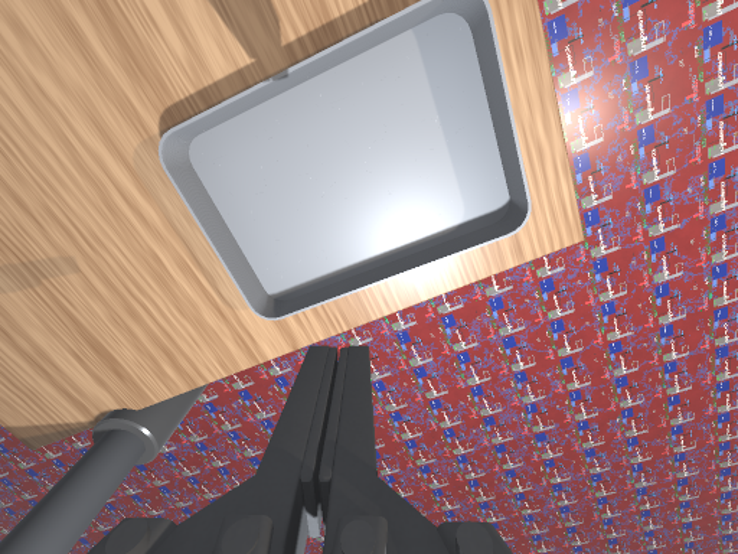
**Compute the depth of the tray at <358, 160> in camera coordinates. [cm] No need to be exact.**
29 cm

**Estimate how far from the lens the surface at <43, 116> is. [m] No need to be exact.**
0.29 m

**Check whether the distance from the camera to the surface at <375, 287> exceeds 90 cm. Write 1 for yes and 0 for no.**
0

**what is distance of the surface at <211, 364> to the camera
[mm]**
392 mm

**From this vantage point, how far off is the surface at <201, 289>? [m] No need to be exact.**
0.35 m

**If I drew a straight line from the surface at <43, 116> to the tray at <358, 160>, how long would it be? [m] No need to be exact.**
0.30 m

